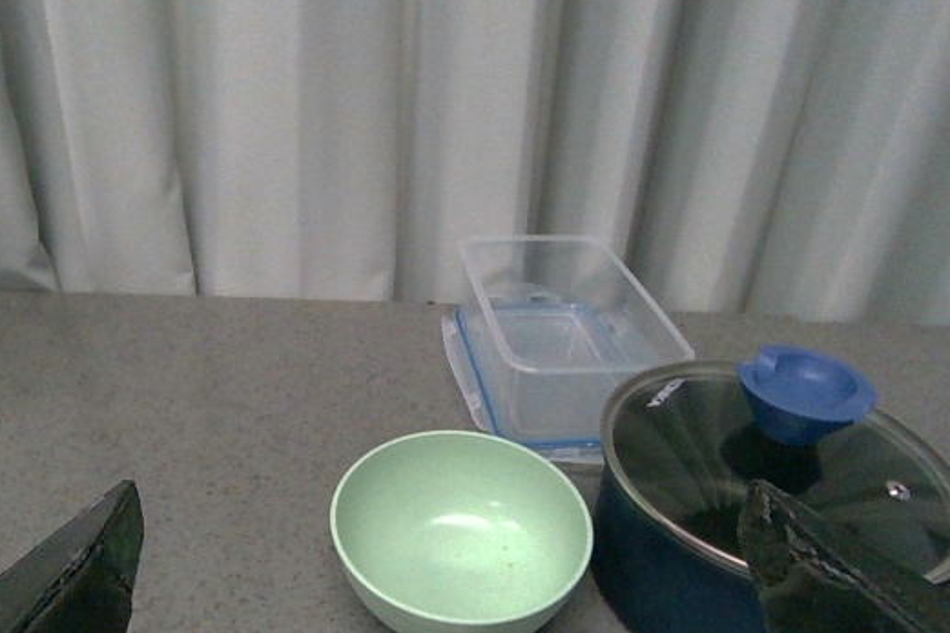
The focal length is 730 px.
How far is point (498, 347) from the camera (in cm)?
48.4
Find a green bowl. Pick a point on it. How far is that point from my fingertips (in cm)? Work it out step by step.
Where the fingertips would meet: at (424, 498), depth ≈ 10.0 cm
Green bowl: at (462, 539), depth ≈ 44.0 cm
Forward = object depth - fingertip depth = 44.0 - 10.0 = 34.0 cm
Right of the fingertips ≈ 5.0 cm
Down from the fingertips ≈ 10.1 cm
Total distance = √(forward² + right² + down²) = √(34.0² + 5.0² + 10.1²) = 35.8 cm
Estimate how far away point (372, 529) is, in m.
0.422
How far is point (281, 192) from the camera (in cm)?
65.3
